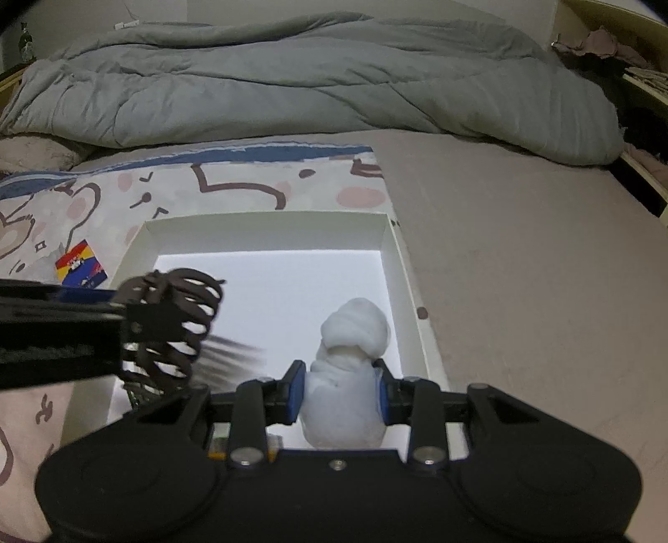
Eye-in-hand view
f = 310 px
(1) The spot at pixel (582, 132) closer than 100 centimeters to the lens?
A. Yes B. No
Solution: A
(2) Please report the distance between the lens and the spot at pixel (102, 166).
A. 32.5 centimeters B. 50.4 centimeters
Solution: B
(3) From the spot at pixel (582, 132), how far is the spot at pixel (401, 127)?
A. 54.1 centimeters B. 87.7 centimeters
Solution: A
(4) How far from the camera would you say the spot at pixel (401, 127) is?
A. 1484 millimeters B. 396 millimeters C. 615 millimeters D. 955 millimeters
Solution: C
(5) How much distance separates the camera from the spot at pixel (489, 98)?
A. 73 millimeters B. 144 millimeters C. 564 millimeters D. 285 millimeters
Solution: C
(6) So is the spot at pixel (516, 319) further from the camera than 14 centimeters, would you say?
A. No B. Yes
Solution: B
